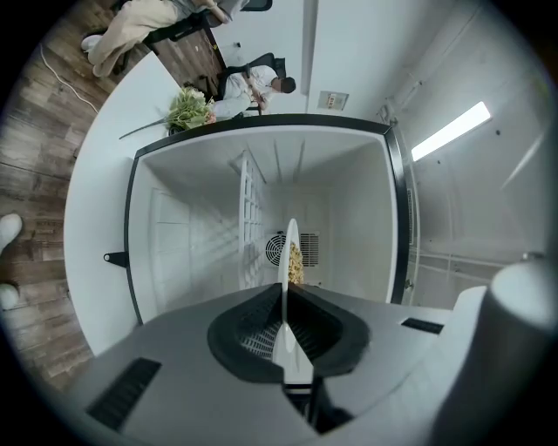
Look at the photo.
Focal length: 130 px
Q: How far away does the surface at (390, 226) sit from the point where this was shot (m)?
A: ~0.134 m
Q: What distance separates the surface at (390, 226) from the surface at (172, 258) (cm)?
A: ~40.8 cm
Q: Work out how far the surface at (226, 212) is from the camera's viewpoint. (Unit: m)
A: ~0.342 m
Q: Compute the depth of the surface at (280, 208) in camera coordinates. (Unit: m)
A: ~0.343 m
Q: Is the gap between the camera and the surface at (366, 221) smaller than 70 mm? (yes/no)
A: No
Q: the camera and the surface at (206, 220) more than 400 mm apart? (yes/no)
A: No
